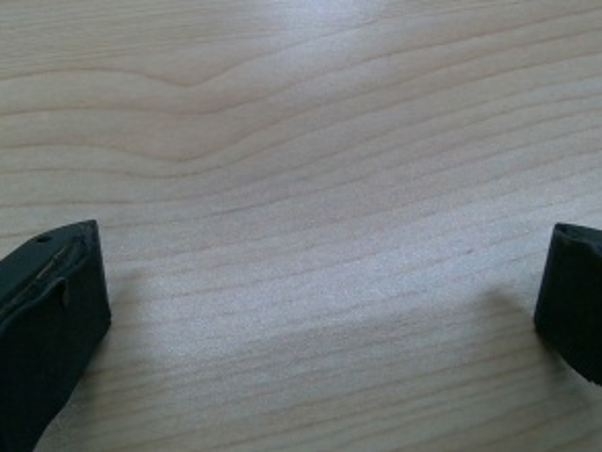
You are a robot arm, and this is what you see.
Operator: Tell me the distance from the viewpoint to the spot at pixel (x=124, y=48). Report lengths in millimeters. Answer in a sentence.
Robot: The spot at pixel (x=124, y=48) sits 128 mm from the camera.
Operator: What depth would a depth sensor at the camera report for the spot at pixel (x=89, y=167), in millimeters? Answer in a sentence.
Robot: The spot at pixel (x=89, y=167) is at a depth of 111 mm.
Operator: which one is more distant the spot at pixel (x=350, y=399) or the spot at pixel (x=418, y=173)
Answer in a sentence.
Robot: Checking the spot at pixel (x=350, y=399) against the spot at pixel (x=418, y=173), the farther from the camera turns out to be the spot at pixel (x=418, y=173).
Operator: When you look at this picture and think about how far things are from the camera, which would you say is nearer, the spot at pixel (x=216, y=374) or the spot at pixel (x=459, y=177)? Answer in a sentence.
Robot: Comparing how far the spot at pixel (x=216, y=374) and the spot at pixel (x=459, y=177) are from the camera, the nearer is the spot at pixel (x=216, y=374).
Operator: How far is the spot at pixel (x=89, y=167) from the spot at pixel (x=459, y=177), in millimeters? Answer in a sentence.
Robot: The spot at pixel (x=459, y=177) lies at a distance from the spot at pixel (x=89, y=167) of about 93 mm.
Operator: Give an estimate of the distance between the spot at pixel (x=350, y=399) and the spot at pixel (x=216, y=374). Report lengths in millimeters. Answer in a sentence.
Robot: The straight-line distance between the spot at pixel (x=350, y=399) and the spot at pixel (x=216, y=374) is 28 mm.
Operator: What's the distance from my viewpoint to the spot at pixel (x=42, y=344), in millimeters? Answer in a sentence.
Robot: The distance from the camera to the spot at pixel (x=42, y=344) is 63 mm.
